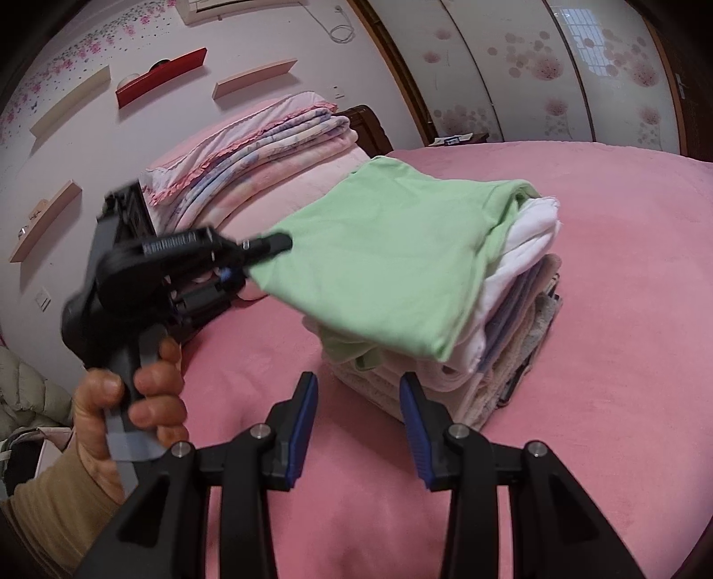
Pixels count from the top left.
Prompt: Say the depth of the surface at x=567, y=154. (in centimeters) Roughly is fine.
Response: Measured from the camera, the surface at x=567, y=154 is 67 centimeters away.

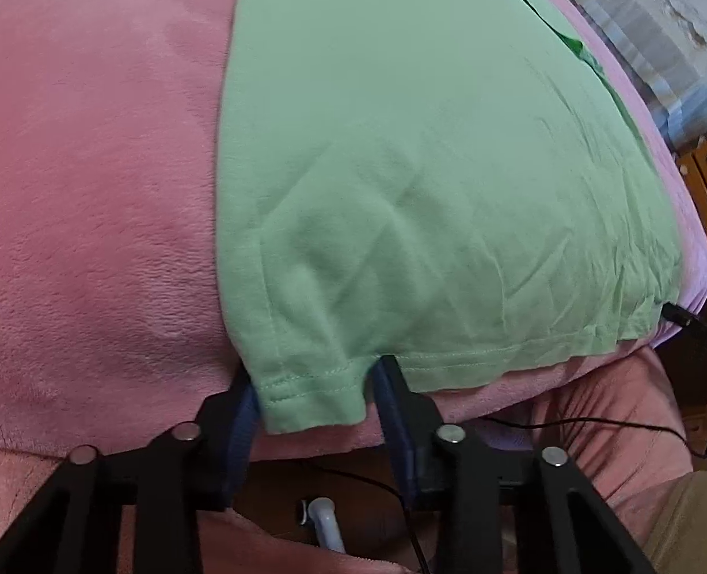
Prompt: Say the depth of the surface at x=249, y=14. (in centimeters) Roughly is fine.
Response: Measured from the camera, the surface at x=249, y=14 is 12 centimeters away.

